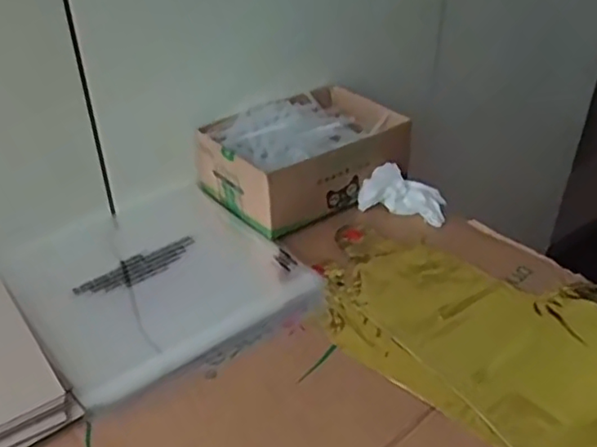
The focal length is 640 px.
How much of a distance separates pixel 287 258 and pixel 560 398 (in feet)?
0.803

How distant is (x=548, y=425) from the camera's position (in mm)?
432

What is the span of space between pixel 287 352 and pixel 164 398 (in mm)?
96

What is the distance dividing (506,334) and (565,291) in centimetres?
8.5

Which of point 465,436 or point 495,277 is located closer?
point 465,436

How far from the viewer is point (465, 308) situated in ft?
1.692

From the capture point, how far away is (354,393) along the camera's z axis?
1.487 ft

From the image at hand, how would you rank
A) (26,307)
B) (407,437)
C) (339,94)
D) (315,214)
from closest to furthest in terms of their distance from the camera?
(407,437)
(26,307)
(315,214)
(339,94)

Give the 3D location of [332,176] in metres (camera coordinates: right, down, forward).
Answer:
(0.033, -0.045, 0.611)

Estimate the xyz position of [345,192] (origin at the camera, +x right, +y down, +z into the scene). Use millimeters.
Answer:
(46, -31, 631)

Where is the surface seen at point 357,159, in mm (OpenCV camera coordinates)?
(57, -62, 617)

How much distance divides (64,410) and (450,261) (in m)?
0.340

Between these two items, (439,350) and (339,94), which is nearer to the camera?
(439,350)

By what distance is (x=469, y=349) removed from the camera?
479 millimetres

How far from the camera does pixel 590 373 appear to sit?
460mm

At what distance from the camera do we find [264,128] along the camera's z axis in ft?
2.089

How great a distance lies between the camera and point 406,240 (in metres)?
0.595

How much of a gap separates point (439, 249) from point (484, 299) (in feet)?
0.256

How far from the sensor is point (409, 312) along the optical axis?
516 millimetres

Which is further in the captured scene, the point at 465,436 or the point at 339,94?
the point at 339,94

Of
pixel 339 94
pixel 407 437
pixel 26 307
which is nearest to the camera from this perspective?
pixel 407 437

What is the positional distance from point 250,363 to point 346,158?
0.230 m

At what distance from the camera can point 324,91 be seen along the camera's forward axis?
2.467 ft
